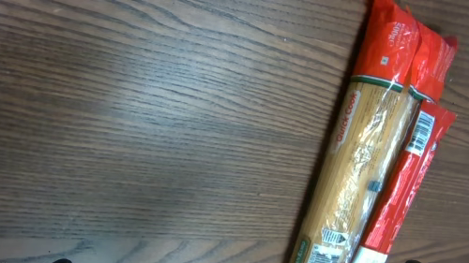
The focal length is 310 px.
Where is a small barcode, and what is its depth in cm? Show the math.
Pixel: (424, 124)
Opposite edges: (414, 152), (428, 114)
Apparent size = √((428 − 414)² + (152 − 114)²) = 40 px
True size ≈ 3.2 cm
Distance from the camera = focal length × true size / apparent size = 310 × 3.2 / 40 = 24.8 cm
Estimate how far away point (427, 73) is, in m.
0.233
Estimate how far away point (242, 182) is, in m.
0.235
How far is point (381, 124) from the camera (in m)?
0.231
